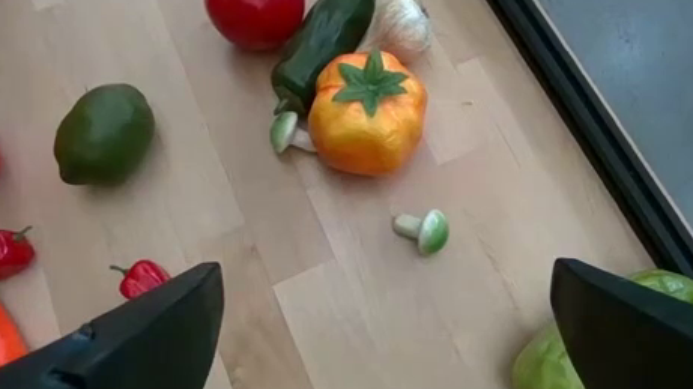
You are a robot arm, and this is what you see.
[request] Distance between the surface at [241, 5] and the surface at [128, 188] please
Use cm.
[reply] 15.3 cm
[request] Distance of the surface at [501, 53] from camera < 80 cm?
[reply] Yes
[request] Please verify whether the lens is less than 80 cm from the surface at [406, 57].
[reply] Yes
